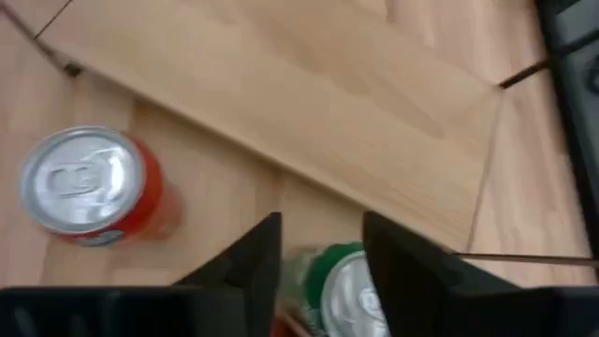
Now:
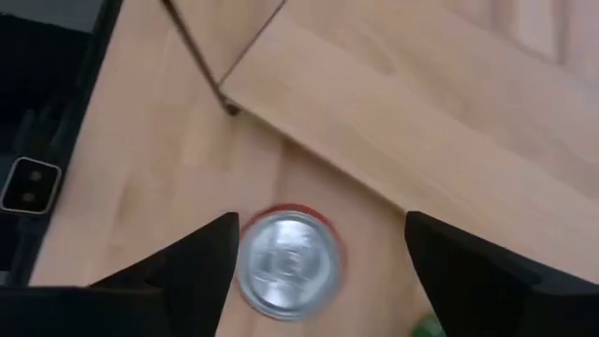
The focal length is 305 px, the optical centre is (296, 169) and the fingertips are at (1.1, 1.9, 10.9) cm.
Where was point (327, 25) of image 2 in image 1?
out of view
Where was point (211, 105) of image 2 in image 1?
[45, 69]
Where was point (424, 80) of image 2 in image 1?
[266, 31]
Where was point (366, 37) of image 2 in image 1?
out of view
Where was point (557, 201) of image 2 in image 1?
[389, 133]
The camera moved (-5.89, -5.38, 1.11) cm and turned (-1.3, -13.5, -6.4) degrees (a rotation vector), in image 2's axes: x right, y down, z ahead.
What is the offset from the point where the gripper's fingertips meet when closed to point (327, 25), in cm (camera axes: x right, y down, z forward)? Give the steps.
In image 1: out of view, so can't triangulate
Depth ≈ 27.2 cm
Right of the camera = (x − centre x) × depth ÷ focal length = (327 − 296) × 27.2 ÷ 305 = 2.8 cm
Down from the camera = (y − centre y) × depth ÷ focal length = (25 − 169) × 27.2 ÷ 305 = -12.8 cm
From the fingertips = (right, down, depth) − fingertips = (2.8, -12.8, 27.2) − (1.1, 1.9, 10.9) = (1.7, -14.7, 16.3) cm
Between the fingers? no
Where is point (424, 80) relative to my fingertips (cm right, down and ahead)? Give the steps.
In image 1: (266, 31)
Lens distortion: small
Without the rotation = (266, 31) rotated by (1.3, 13.5, 6.4) degrees = (355, 23)
Parallax in x = 355 − 424 = -69 px
Pixels from centre = 355 − 296 = 59 px
Depth = (focal length × move right − pixels from centre × move ahead) ÷ parallax = (305 × (-5.89) − 59 × 1.11) ÷ (-69) = (-1796.45 − 65.49) ÷ (-69) = -1861.94 ÷ (-69) = 27.0 cm
Right of the camera = (x − centre x) × depth ÷ focal length = (424 − 296) × 27.0 ÷ 305 = 11.3 cm
Down from the camera = (y − centre y) × depth ÷ focal length = (80 − 169) × 27.0 ÷ 305 = -7.9 cm
From the fingertips = (right, down, depth) − fingertips = (11.3, -7.9, 27.0) − (1.1, 1.9, 10.9) = (10.2, -9.8, 16.1) cm
Between the fingers? no
